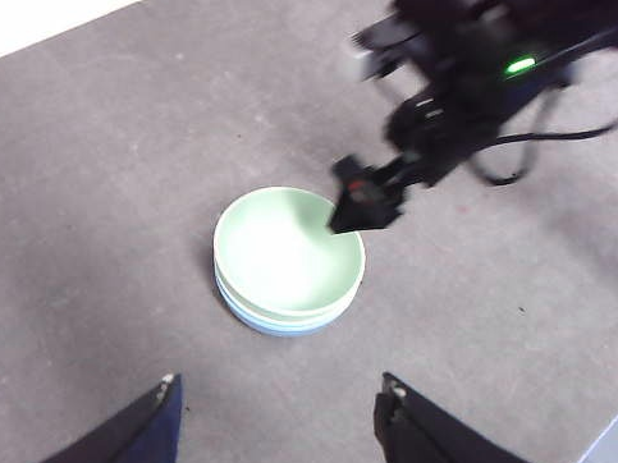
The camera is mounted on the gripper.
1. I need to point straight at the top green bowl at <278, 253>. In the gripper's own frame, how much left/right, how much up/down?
Move 0.1 in left and 4.3 in down.
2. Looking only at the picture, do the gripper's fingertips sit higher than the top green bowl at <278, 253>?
No.
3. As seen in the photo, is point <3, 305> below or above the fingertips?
Point <3, 305> appears above the fingertips in the photo.
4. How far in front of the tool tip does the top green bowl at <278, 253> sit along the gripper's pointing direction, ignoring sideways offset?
17.1 in ahead.
